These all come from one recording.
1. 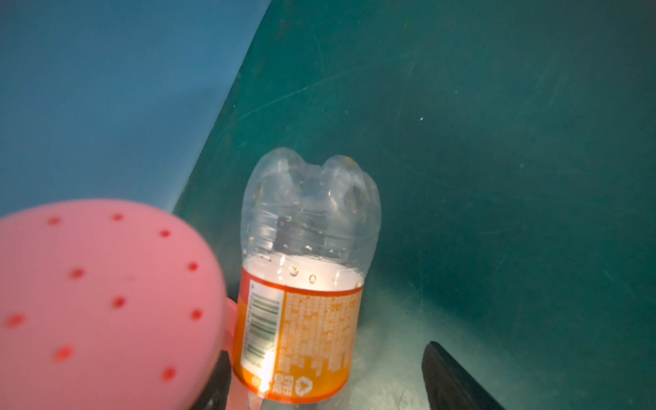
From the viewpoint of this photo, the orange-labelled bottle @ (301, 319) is 3.4 in away.
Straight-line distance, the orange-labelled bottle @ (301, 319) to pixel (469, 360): 3.5 in.
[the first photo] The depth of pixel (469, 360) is 4.4 in.
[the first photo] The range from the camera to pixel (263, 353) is 3.4 in.
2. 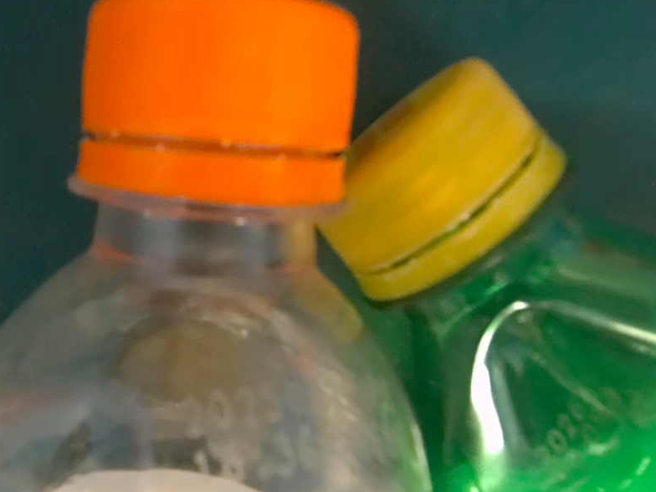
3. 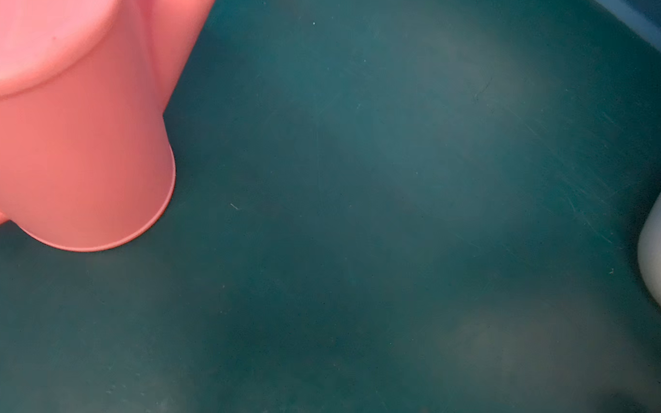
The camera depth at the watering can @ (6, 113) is 3.2 in.
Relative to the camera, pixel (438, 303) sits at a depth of 8.7 in.
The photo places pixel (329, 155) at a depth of 9.3 in.
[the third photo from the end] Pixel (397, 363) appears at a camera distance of 4.9 in.
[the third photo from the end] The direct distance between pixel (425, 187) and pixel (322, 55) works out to 3.9 in.
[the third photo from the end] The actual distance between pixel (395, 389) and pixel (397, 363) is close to 0.5 in.
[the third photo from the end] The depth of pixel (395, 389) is 4.9 in.
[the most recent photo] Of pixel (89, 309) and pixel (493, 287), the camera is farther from pixel (493, 287).
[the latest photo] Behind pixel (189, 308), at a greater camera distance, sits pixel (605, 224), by 4.9 in.
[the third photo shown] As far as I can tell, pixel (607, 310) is 10.3 in from the camera.
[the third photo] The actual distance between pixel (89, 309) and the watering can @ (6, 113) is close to 4.4 in.
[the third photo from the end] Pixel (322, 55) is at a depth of 5.6 in.
